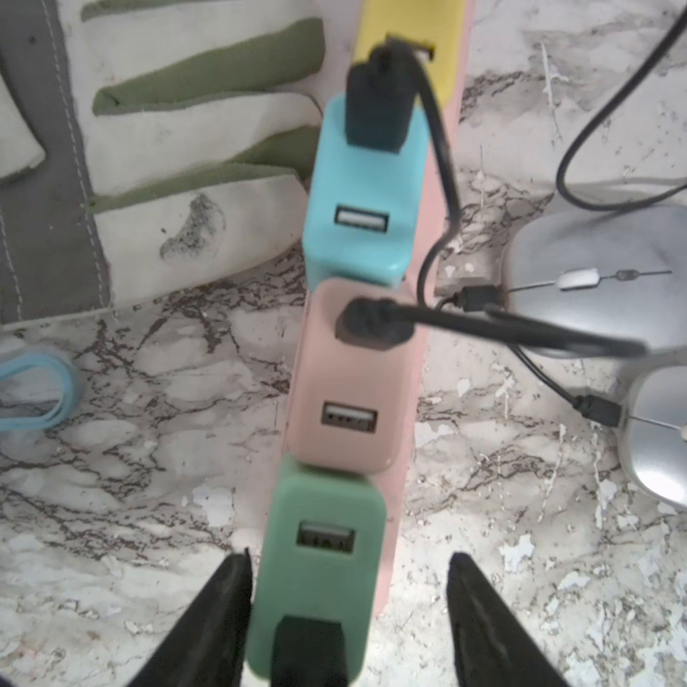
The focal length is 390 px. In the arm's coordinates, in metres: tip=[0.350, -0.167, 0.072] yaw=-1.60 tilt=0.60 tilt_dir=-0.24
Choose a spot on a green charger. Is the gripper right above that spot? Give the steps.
Green charger: pixel (322, 535)
Going straight down, the gripper lands at: (342, 568)
Error right in the image ≈ -0.006 m
Error up in the image ≈ 0.011 m
Image right, in the arm's axes = (cos(yaw), sin(yaw)) = (cos(-1.60), sin(-1.60)) = (-0.029, -1.000)
Image up, in the arm's axes = (-sin(yaw), cos(yaw)) = (1.000, -0.029)
Move = error right · image right + error up · image up = -0.006 · (-0.029, -1.000) + 0.011 · (1.000, -0.029) = (0.011, 0.006) m
Goal = tip + move = (0.350, -0.167) + (0.011, 0.006) = (0.361, -0.161) m
Length of the move = √(0.011² + 0.006²) = 0.013 m
Lined up (within 0.02 m)? 0.013 < 0.02, so yes
